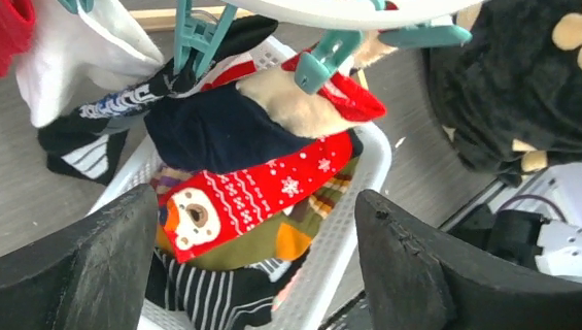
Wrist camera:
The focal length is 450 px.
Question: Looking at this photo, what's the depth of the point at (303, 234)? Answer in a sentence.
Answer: The depth is 528 millimeters.

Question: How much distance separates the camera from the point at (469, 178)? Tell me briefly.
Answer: 813 millimeters.

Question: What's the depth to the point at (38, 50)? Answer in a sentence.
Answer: It's 267 millimeters away.

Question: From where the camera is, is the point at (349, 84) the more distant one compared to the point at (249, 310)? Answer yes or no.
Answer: No

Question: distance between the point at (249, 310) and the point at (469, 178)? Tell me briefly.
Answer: Roughly 494 millimeters.

